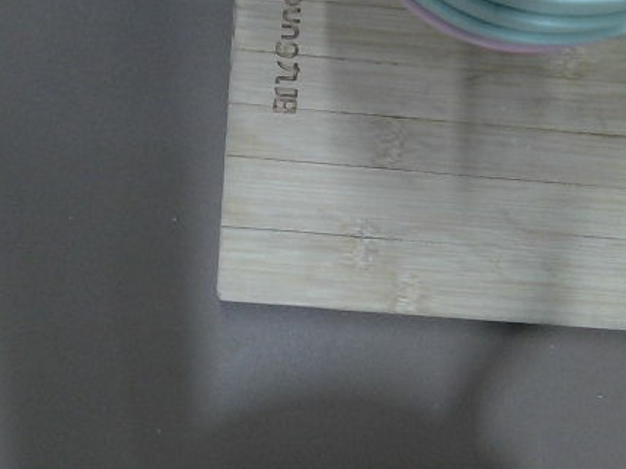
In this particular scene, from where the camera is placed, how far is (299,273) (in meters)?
0.299

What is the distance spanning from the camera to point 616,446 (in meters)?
0.333

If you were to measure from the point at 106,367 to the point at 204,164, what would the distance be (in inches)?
4.19

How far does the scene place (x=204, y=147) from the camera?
1.000 feet

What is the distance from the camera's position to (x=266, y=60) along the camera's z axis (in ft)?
0.929

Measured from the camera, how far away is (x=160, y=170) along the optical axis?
306mm

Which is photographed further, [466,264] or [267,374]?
[267,374]

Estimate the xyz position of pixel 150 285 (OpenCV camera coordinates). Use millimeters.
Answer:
(-75, 23, 315)

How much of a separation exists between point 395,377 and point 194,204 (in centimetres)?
12.5

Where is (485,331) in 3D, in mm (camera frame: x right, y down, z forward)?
(82, 46, 322)

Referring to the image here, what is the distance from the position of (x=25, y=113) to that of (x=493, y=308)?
226 mm

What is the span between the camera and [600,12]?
17.4 centimetres

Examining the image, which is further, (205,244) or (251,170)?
(205,244)

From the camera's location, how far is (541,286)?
0.302m

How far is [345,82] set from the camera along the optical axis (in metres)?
0.285

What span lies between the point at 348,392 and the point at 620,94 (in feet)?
0.596

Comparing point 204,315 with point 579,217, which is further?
point 204,315

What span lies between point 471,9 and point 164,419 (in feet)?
0.770

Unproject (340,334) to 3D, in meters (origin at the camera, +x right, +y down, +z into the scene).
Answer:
(0.013, 0.047, 0.321)

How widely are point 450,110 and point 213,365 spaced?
0.525 ft

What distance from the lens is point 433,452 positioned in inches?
13.07
